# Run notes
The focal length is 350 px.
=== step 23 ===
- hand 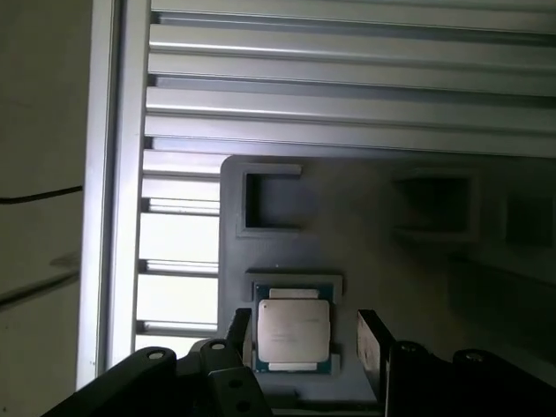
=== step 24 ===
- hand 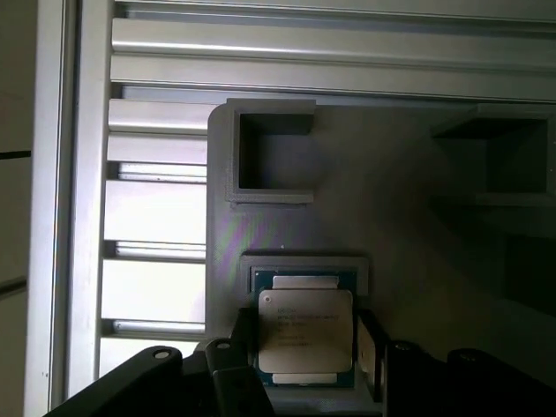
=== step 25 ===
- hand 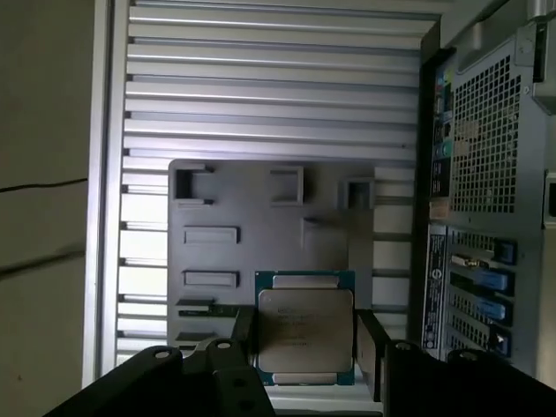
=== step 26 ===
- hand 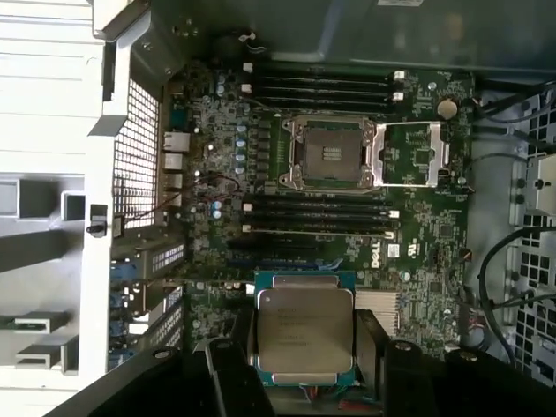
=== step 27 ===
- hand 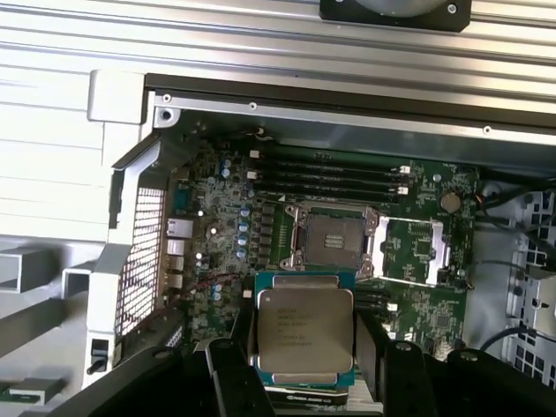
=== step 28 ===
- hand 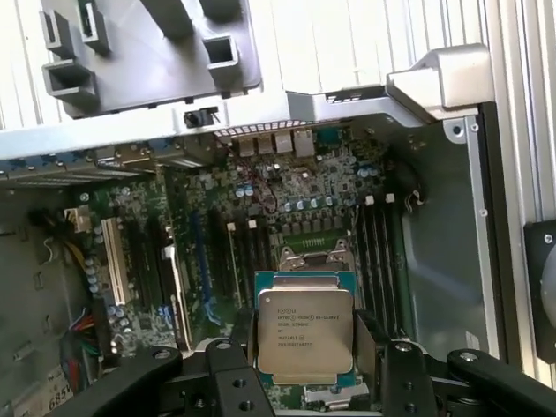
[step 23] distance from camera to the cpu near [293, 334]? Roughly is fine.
Roughly 8 in from the viewpoint.
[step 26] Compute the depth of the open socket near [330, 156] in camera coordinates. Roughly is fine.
Around 14 in.
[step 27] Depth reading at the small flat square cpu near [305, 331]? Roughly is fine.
Approximately 6 in.
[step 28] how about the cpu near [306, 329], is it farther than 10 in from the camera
No
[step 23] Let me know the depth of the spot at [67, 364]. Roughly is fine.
Depth: 42 in.
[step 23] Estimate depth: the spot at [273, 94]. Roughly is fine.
Its depth is about 9 in.
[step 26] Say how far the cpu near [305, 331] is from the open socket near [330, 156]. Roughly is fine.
It's about 9 in.
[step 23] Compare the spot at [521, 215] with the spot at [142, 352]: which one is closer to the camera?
Going with the spot at [142, 352].
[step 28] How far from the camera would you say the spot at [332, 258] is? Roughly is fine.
Somewhere near 14 in.
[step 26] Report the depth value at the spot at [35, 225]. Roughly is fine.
Somewhere near 14 in.
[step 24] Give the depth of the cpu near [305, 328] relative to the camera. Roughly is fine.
Estimated at 6 in.
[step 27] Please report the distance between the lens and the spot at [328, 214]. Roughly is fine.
I'd say 14 in.
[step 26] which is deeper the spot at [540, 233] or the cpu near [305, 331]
The more distant is the spot at [540, 233].
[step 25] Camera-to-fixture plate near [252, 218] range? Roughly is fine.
About 15 in from the camera.
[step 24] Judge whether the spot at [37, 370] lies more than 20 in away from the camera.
No
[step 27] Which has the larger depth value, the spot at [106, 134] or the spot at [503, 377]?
The spot at [106, 134] sits farther back.
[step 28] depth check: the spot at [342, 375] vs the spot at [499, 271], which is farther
The spot at [499, 271] sits farther back.
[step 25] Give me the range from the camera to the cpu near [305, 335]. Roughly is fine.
The cpu near [305, 335] sits about 6 in away.
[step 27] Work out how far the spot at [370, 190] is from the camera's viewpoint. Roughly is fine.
About 14 in.
